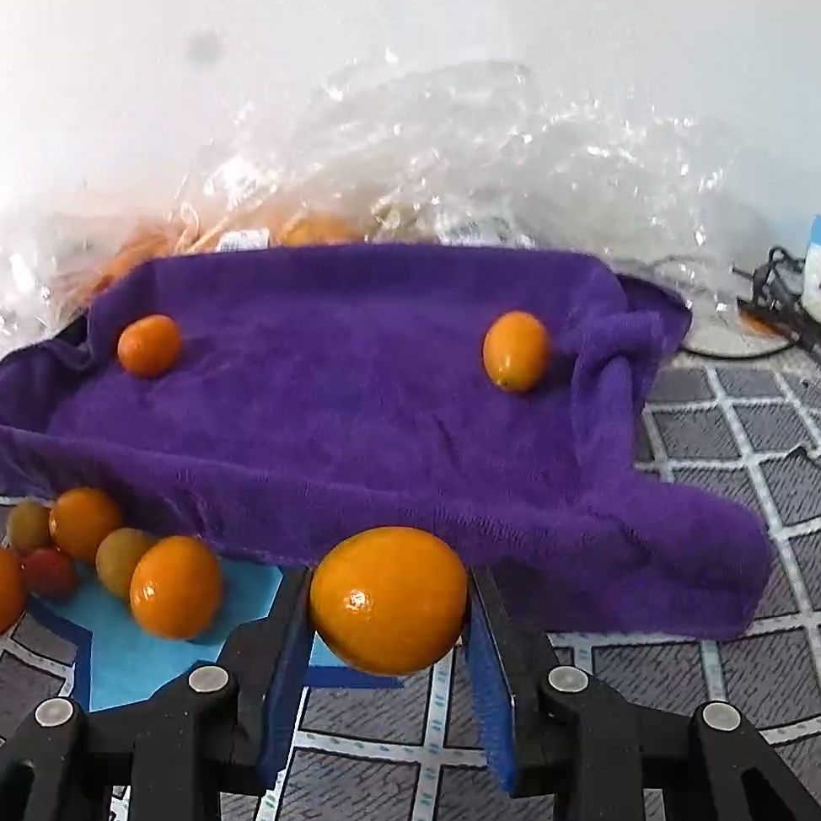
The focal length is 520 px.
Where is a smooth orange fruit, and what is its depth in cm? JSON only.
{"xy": [389, 598], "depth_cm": 9.6}
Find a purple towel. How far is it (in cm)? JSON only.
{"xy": [362, 415], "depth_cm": 23.4}
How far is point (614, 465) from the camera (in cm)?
15.1
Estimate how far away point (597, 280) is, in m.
0.252
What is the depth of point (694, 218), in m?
0.310
